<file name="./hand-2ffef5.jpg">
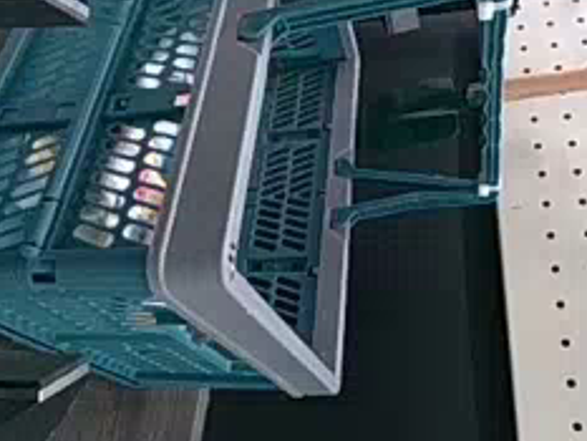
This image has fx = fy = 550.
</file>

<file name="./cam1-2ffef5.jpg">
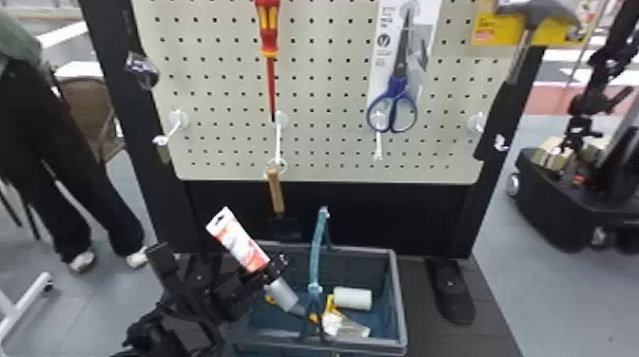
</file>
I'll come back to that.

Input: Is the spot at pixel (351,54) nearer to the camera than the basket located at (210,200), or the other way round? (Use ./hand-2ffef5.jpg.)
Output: The basket located at (210,200) is the nearer one.
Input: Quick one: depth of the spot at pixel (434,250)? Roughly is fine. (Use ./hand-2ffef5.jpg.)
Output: Close to 48 centimetres.
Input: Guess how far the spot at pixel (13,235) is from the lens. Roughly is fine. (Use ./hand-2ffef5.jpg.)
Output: Estimated at 24 centimetres.
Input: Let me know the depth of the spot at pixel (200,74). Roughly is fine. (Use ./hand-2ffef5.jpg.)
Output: I'd estimate 22 centimetres.
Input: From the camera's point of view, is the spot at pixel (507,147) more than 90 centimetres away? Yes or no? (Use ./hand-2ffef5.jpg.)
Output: no
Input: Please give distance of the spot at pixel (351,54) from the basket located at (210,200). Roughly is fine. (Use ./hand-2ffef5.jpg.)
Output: Around 30 centimetres, point to point.
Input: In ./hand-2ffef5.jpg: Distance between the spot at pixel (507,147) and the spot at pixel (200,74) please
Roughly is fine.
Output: They're about 35 centimetres apart.
